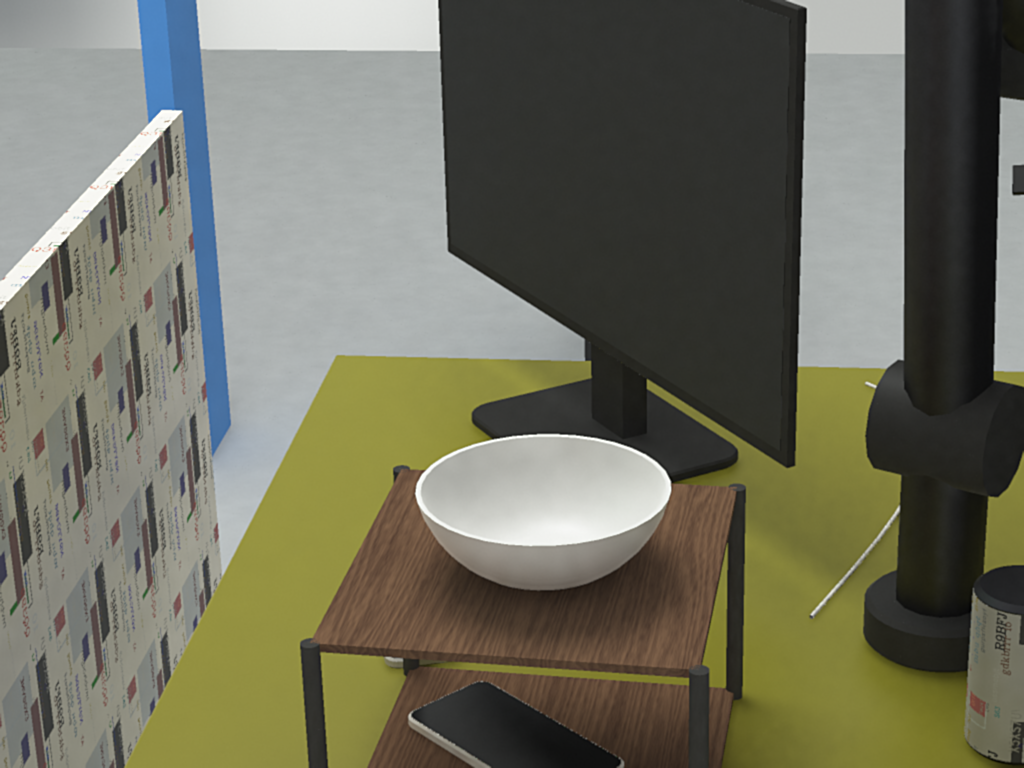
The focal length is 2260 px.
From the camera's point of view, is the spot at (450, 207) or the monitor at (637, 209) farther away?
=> The spot at (450, 207)
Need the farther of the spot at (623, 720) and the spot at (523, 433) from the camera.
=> The spot at (523, 433)
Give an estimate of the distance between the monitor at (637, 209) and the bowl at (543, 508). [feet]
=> 1.5 feet
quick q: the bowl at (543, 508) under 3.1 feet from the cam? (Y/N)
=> N
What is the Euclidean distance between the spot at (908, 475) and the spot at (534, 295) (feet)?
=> 1.8 feet
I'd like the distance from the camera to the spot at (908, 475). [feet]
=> 5.3 feet
